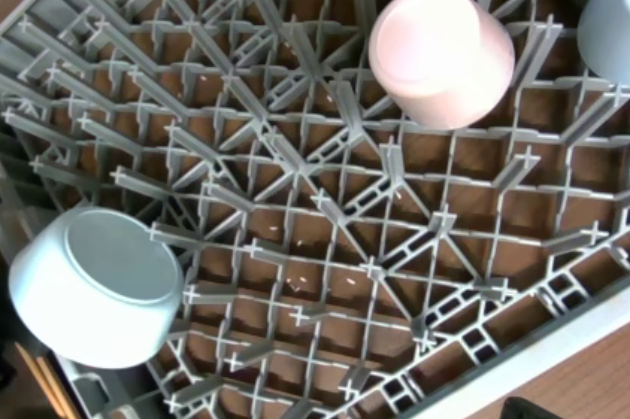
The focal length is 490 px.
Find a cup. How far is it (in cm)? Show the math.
Pixel: (96, 279)
Edges: (41, 231), (158, 348)
Size in the image = sqrt((158 - 41)^2 + (348 - 231)^2) = 165 px
Real size ≈ 10.7 cm
Depth = focal length * real size / size in the image = 490 * 10.7 / 165 = 31.8 cm
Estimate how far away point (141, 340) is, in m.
0.32
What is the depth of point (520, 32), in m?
0.33
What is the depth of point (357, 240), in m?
0.38
